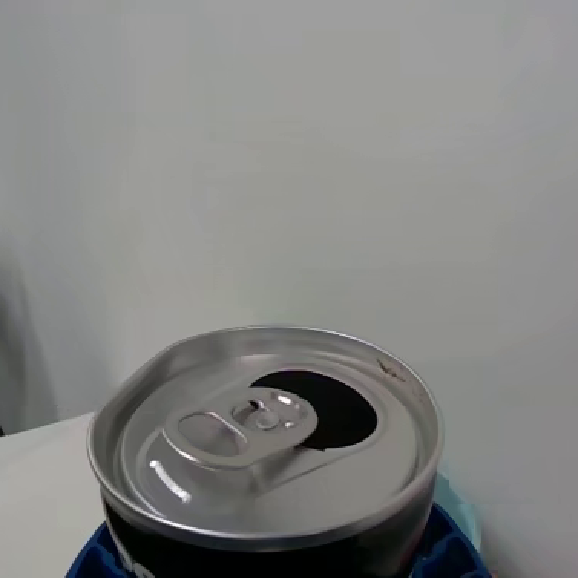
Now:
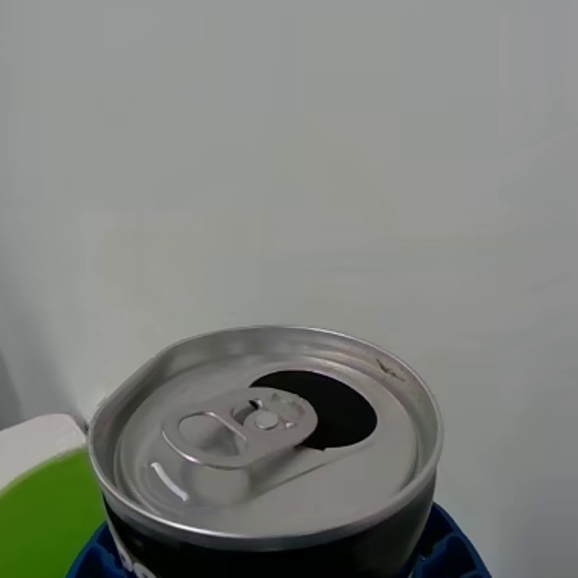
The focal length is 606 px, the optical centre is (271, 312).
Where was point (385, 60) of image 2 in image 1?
[365, 143]
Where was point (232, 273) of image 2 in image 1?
[275, 266]
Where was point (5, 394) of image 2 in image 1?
[44, 417]
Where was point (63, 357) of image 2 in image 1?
[122, 362]
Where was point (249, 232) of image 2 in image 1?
[288, 238]
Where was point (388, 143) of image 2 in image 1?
[366, 183]
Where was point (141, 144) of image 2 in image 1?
[220, 189]
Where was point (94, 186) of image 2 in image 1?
[177, 219]
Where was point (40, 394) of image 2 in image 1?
[89, 404]
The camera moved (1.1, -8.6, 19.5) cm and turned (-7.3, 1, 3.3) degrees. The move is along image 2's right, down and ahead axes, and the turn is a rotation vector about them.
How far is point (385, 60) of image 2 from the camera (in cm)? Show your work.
Match in image 1: (365, 143)
Lens distortion: small
Corrected for the turn = (365, 143) rotated by (7.3, -1, -3.3) degrees = (346, 52)
Shift in x = 346 − 385 = -39 px
Pixels from centre = 346 − 271 = 75 px
Depth = (focal length × move right − pixels from centre × move ahead) / shift = (606 × 1.1 − 75 × 19.5) / (-39) = (666.6 − 1462.5) / (-39) = -795.9 / (-39) = 20.4 cm
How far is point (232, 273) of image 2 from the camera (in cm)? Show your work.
Match in image 1: (275, 266)
Lens distortion: small
Corrected for the turn = (275, 266) rotated by (7.3, -1, -3.3) degrees = (259, 187)
Shift in y = 187 − 273 = -86 px
Pixels from centre = 187 − 312 = -125 px
Depth = (focal length × move down − pixels from centre × move ahead) / shift = (606 × (-8.6) − (-125) × 19.5) / (-86) = (-5211.6 − (-2437.5)) / (-86) = -2774.1 / (-86) = 32.3 cm
